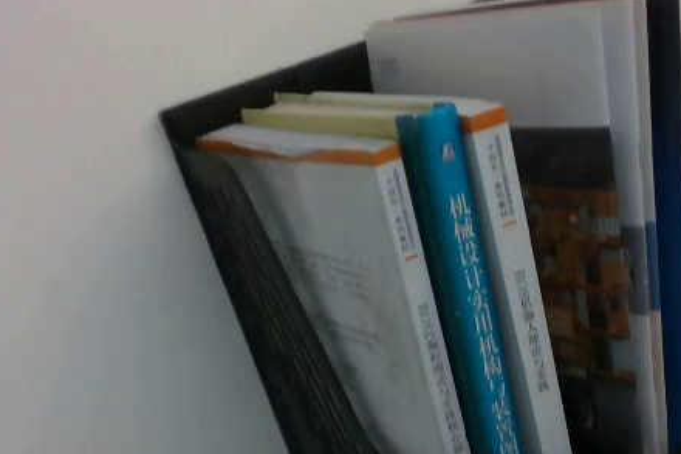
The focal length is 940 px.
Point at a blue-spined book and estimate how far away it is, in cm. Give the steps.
Position in the image: (432, 144)
Edges: (447, 343), (499, 333)
Size in the image = √((499 − 447)² + (343 − 333)²) = 53 px
Physical size ≈ 2.4 cm
Depth = focal length × physical size ÷ size in the image = 940 × 2.4 ÷ 53 = 42.6 cm
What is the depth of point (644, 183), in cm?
42.9
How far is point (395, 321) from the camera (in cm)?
43.8
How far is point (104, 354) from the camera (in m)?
0.562
